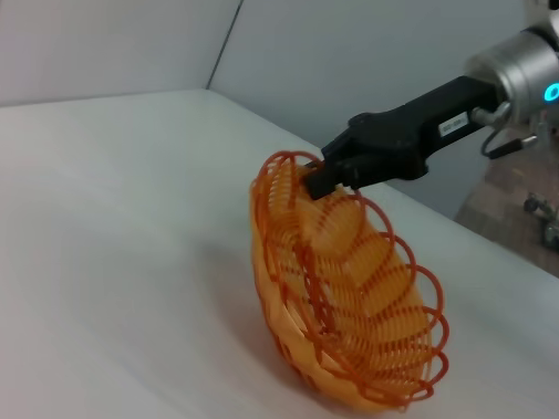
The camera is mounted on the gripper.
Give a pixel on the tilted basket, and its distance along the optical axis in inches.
352,296, 17.5 inches
